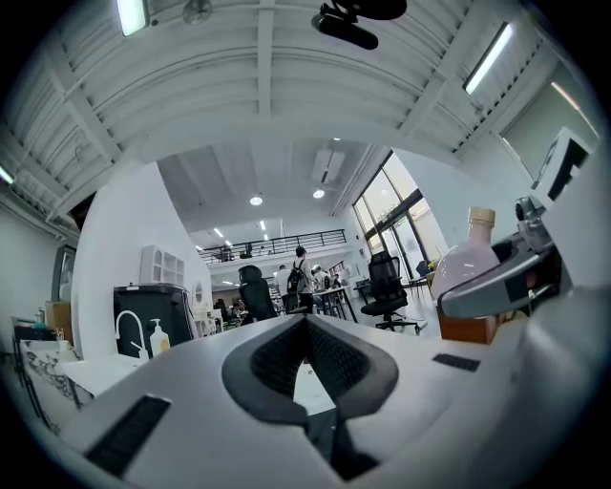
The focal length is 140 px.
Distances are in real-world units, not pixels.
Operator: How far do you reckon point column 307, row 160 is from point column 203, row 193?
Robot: ~457.4cm
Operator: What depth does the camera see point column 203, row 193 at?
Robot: ~525.9cm
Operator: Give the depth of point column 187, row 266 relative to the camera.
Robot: ~284.5cm
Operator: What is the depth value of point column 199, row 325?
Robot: ~224.5cm
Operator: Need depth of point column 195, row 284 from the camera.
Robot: ~309.9cm
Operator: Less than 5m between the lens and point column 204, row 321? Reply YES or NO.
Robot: YES
